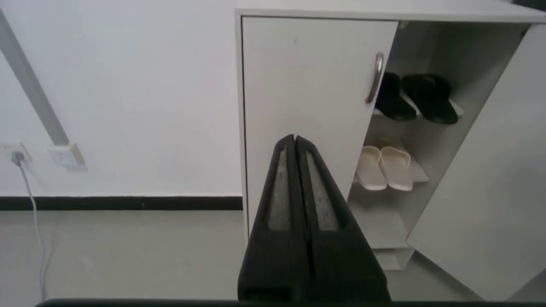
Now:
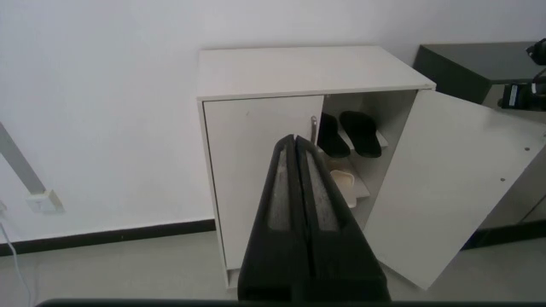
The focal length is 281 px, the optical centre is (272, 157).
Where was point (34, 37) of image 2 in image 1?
out of view
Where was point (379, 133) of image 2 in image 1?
[452, 100]
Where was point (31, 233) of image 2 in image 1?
[53, 189]
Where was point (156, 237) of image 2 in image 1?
[177, 210]
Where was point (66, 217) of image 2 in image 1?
[88, 176]
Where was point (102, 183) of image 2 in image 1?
[126, 141]
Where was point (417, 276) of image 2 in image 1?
[486, 286]
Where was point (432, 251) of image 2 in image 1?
[515, 255]
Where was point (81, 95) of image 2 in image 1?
[110, 31]
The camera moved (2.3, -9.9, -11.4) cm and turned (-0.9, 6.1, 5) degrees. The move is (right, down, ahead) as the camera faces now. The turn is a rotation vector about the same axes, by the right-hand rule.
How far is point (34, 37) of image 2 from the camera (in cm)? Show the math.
Same point in image 1: out of view, so can't triangulate
Depth ≈ 58.6 cm
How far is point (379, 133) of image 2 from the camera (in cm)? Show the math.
Same point in image 1: (452, 100)
Lens distortion: small
With the camera's turn undone = (452, 100) rotated by (0.9, -6.1, -5) degrees = (408, 85)
Parallax in y = 85 − 133 = -48 px
Pixels from centre = 85 − 157 = -72 px
Depth = (focal length × move down − pixels from centre × move ahead) ÷ parallax = (281 × (-9.9) − (-72) × (-11.4)) ÷ (-48) = (-2781.9 − 820.8) ÷ (-48) = -3602.7 ÷ (-48) = 75.1 cm
